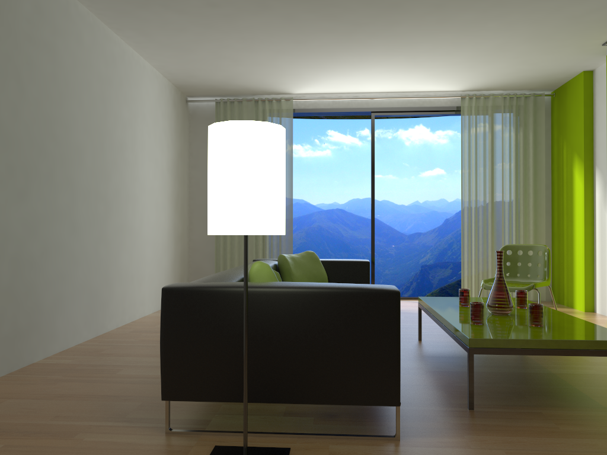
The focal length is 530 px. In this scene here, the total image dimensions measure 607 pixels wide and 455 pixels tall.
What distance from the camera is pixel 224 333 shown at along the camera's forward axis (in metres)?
2.19

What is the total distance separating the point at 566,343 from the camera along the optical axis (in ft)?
8.23

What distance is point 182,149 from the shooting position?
21.9ft

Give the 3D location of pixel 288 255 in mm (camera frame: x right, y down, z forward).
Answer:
(-120, 227, 4336)

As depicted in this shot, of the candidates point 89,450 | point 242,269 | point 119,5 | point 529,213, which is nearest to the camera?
point 89,450

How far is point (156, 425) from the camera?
7.64ft

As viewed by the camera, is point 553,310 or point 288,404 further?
point 553,310

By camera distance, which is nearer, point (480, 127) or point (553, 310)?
point (553, 310)

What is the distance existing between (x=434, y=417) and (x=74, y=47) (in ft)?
11.8

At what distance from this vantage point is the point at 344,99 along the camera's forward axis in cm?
670

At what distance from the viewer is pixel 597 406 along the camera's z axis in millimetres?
2599

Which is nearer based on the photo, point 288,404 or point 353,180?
point 288,404

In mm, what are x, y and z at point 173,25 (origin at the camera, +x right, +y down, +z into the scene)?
(-1114, -1733, 4500)

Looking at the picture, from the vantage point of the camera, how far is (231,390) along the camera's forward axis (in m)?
2.20

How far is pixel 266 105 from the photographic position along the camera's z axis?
6748 millimetres

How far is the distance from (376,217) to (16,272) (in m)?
10.3

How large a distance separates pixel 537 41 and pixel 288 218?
11.2 feet

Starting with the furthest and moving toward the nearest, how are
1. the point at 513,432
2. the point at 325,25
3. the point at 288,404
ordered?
the point at 325,25 > the point at 288,404 > the point at 513,432

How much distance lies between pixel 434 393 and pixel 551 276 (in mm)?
4527

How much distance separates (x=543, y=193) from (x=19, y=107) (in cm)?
573

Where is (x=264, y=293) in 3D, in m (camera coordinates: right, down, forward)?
(-0.16, 0.28, 2.19)

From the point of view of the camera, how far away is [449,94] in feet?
22.1

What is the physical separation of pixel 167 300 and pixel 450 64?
4421mm
